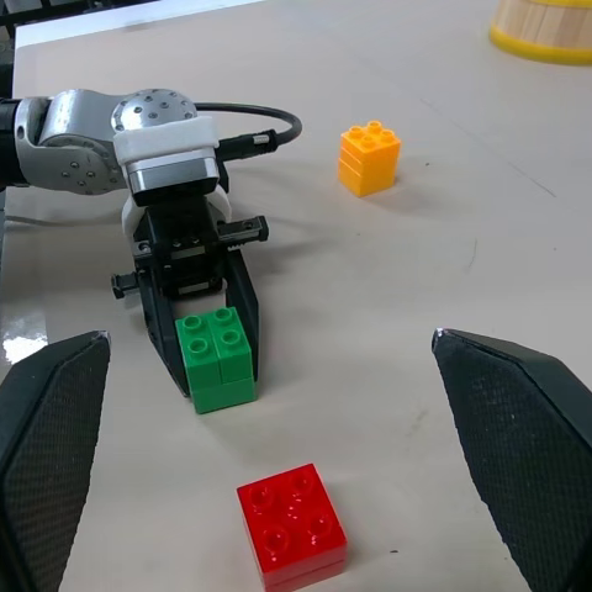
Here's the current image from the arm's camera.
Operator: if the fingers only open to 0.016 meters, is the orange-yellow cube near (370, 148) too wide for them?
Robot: Yes
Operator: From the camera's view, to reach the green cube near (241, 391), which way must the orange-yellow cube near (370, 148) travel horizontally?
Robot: Left
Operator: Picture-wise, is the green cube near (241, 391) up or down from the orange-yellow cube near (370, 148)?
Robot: Down
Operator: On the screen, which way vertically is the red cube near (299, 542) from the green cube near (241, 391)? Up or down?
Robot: Down
